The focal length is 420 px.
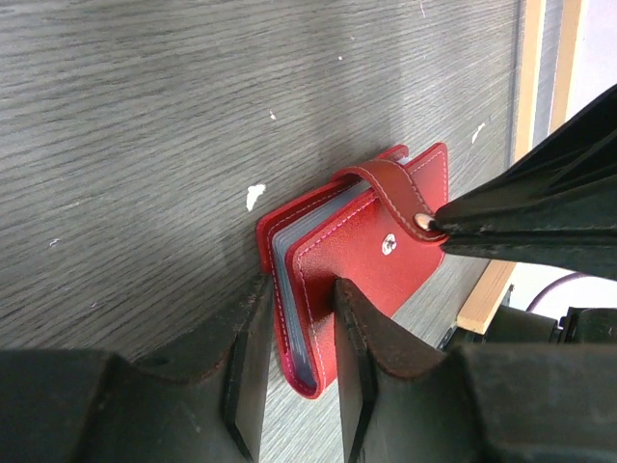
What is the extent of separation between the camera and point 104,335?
107mm

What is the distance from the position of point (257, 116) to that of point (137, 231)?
2.11 inches

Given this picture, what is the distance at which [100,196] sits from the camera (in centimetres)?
10.0

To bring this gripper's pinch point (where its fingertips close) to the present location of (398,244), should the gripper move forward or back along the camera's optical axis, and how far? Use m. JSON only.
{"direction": "forward", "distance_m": 0.027}

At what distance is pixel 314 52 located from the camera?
0.497 feet

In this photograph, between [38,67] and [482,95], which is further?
[482,95]

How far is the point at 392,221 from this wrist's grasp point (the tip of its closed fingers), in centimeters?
4.8

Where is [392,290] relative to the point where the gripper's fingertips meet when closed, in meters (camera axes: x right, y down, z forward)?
(0.040, 0.007, 0.034)

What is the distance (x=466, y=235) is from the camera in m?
0.14

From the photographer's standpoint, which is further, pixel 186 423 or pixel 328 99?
pixel 328 99

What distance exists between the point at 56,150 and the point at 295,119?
0.08 metres

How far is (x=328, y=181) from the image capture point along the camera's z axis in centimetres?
17.2

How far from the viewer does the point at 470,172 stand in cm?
31.6

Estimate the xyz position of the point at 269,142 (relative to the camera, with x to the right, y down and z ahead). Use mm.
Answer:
(-13, -30, 141)

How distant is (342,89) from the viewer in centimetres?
16.9

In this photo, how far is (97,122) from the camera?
9.6 cm

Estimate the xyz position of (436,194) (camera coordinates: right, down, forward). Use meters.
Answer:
(0.060, -0.018, 0.197)

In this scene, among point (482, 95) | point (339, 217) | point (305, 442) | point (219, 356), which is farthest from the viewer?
point (482, 95)

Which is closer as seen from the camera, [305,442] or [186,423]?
[186,423]

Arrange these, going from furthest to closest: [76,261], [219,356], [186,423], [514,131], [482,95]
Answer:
[514,131], [482,95], [76,261], [219,356], [186,423]

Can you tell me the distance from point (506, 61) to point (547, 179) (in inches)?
9.74

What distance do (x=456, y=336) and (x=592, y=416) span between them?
0.35 m

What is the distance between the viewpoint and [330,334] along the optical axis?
15.3cm

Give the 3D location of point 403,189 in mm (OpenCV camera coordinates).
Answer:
(36, -16, 157)

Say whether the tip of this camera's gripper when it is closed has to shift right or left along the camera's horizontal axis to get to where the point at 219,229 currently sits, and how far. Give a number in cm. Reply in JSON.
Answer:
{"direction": "left", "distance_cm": 2.5}

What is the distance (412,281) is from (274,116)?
103 mm

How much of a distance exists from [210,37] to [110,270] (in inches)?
2.71
